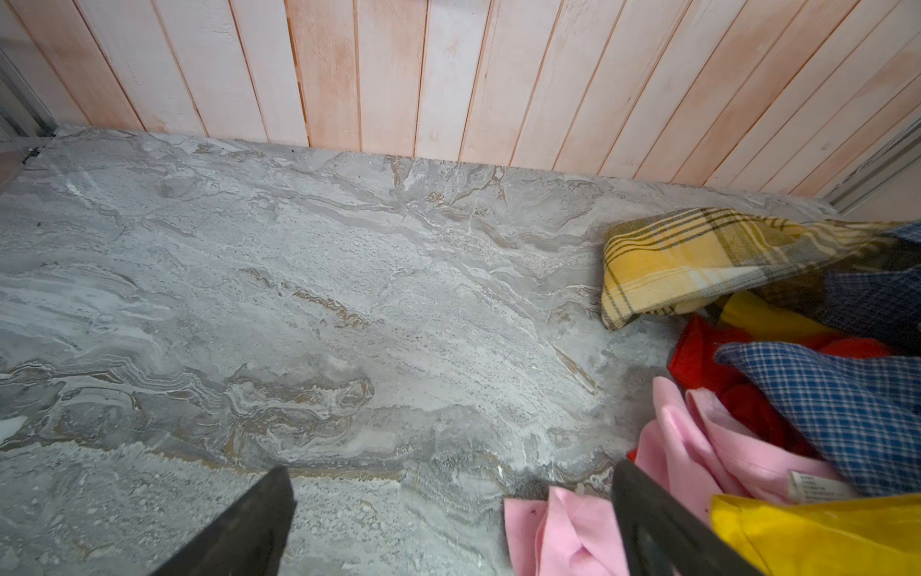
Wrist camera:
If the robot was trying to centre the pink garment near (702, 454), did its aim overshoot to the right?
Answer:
No
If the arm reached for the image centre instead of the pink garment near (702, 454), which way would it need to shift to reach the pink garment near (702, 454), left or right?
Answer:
Right
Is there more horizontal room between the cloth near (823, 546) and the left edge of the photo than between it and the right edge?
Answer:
Yes
